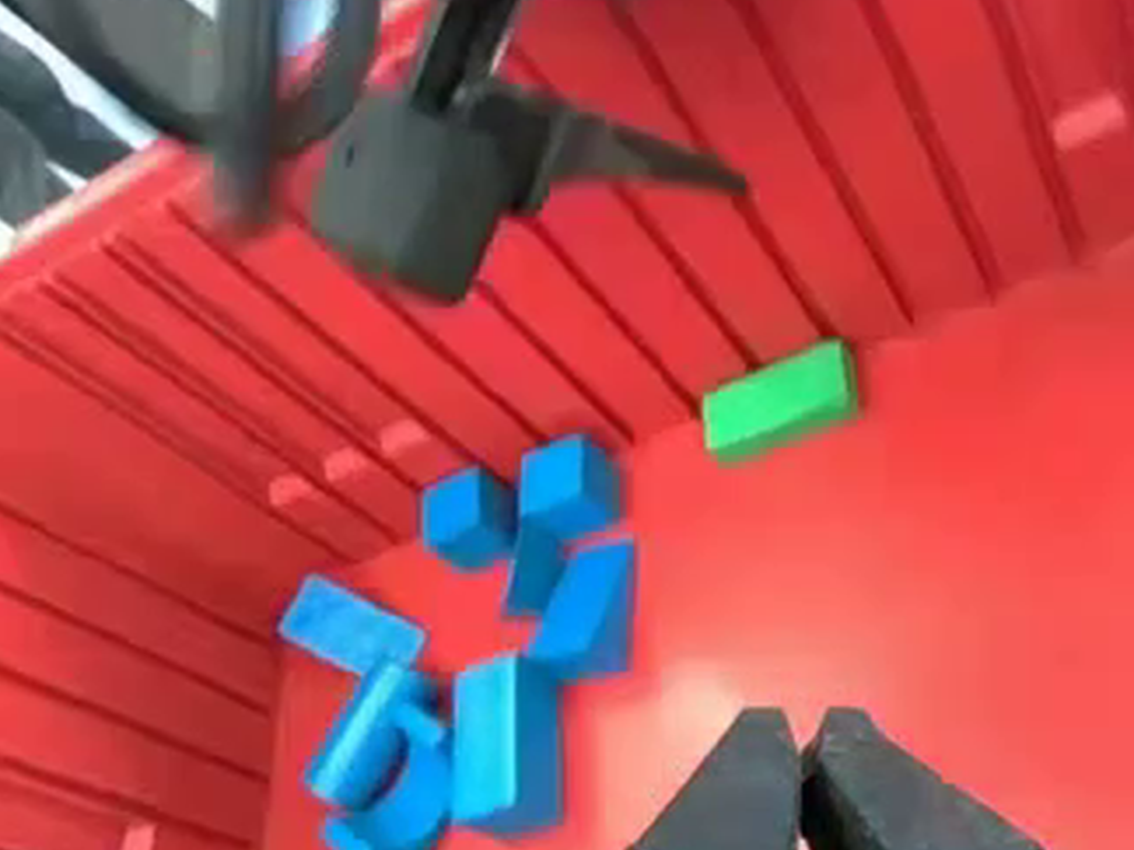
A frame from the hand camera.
[request] Sweeping your eyes across the image from left to right, which do you reach first, the small blue block near (x=572, y=501) or the green block near (x=792, y=397)? Answer in JSON.
[reply] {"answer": "the small blue block"}
[request] If the image were rotated 90 degrees counterclockwise, would the small blue block near (x=572, y=501) be below or above the green block near (x=792, y=397)? Answer in JSON.
[reply] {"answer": "below"}
